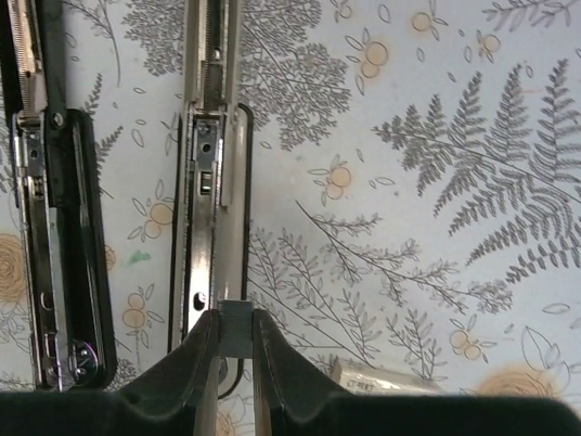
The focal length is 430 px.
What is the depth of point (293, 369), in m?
0.091
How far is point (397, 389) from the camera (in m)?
0.222
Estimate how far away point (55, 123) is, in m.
0.199
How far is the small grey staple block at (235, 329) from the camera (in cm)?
14.8
